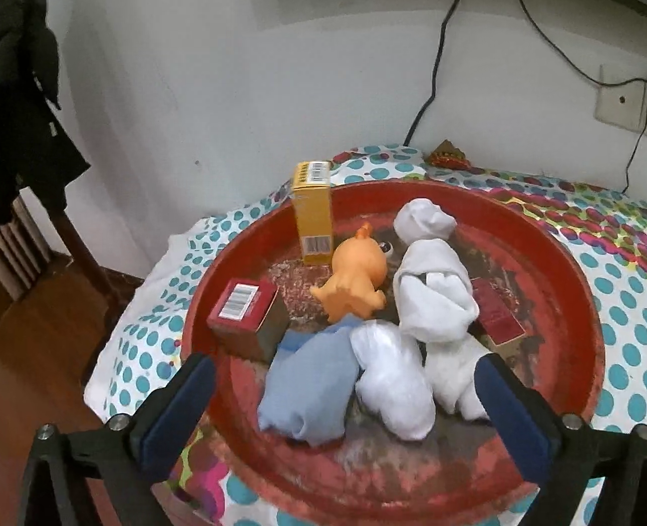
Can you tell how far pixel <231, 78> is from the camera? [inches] 18.1 inches
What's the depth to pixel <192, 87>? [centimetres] 49.3 centimetres
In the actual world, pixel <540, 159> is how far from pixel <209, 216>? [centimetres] 71.2 centimetres
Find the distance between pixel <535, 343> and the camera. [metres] 0.195 metres
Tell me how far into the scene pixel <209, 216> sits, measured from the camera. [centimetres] 72.7 centimetres
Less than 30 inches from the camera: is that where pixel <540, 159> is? yes
